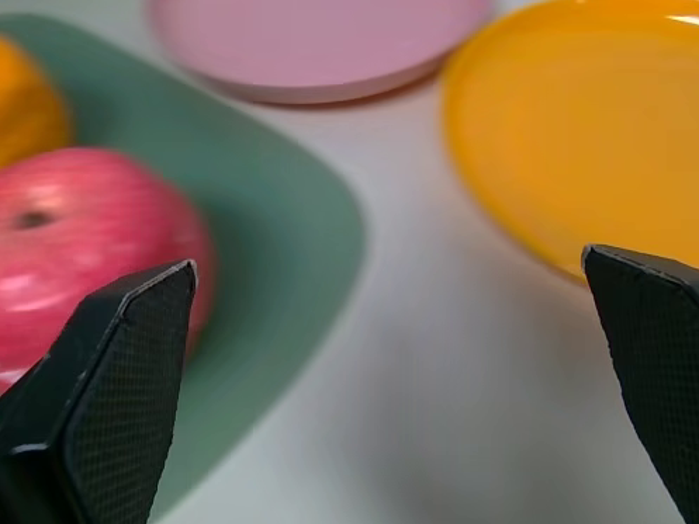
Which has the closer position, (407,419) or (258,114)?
(407,419)

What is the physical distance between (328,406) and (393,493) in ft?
0.113

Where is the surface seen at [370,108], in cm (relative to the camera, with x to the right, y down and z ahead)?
(1.1, -7.7, 27.5)

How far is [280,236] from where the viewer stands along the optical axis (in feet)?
0.752

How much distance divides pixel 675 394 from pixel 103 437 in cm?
7.4

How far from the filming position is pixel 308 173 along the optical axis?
25.0 cm

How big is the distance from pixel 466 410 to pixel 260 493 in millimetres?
71

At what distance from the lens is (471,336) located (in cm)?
20.1

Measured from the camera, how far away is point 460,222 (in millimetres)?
232

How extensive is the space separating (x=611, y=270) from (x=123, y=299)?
76 mm

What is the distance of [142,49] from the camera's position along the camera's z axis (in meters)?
0.315

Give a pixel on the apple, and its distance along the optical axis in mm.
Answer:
(62, 264), 141 mm

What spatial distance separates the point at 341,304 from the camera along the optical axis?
0.692ft

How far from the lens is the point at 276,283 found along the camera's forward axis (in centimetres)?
21.6

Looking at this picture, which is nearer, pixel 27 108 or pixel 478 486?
pixel 478 486

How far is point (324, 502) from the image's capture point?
0.170 m

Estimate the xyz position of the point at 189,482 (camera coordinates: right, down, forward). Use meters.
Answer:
(-0.050, 0.069, 0.174)

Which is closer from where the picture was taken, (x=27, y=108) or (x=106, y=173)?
(x=106, y=173)
